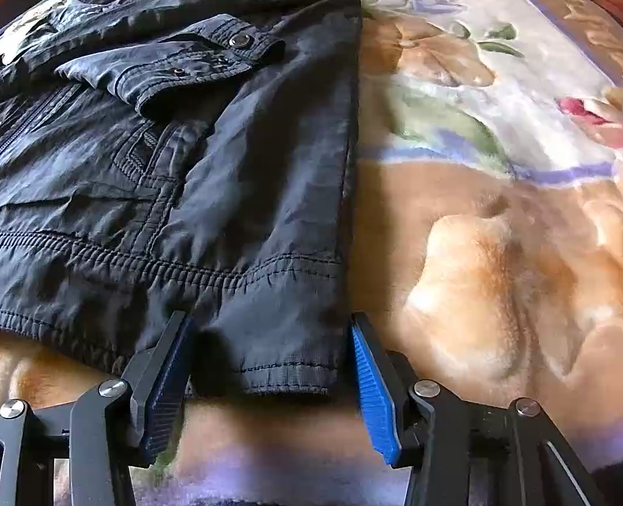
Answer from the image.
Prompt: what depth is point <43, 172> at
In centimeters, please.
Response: 16.2 centimeters

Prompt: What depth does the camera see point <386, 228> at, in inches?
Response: 6.0 inches

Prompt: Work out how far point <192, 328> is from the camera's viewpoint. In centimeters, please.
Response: 11.2 centimeters

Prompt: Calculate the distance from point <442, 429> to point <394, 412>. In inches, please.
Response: 0.5 inches

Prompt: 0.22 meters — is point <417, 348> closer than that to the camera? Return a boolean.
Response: true

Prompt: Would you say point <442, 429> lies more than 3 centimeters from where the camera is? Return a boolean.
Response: true

